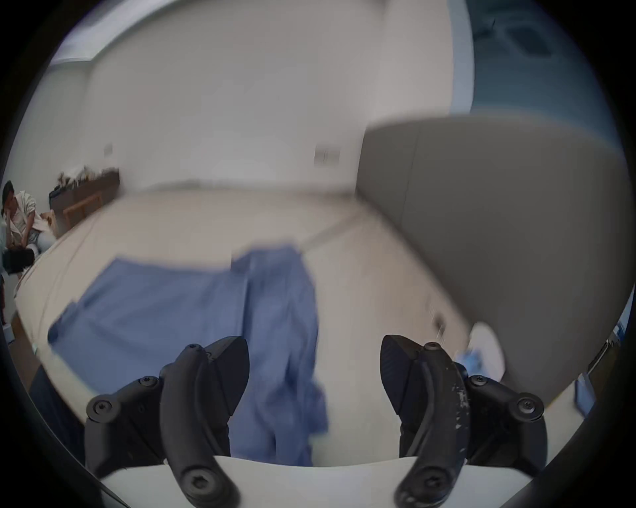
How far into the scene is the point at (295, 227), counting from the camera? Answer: 32.2 inches
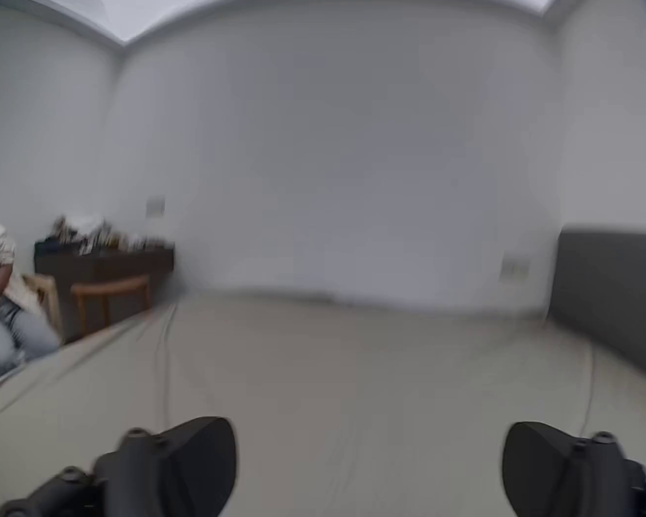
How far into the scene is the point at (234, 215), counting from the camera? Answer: 61.5 inches
